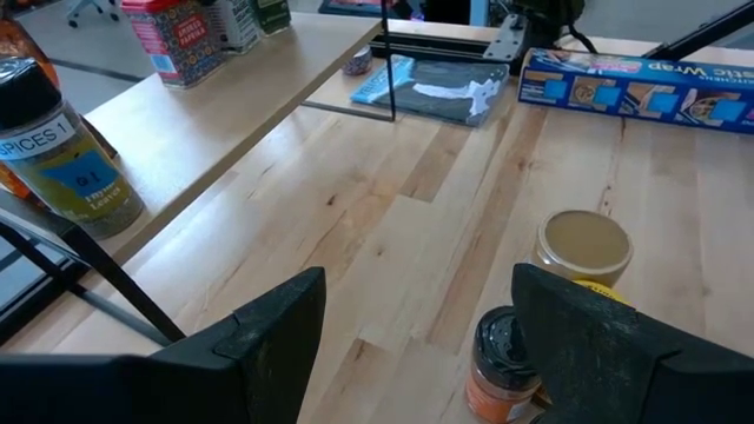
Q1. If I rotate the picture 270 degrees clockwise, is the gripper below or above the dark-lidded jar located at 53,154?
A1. Above.

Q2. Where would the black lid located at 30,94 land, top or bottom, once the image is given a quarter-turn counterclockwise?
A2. Bottom.

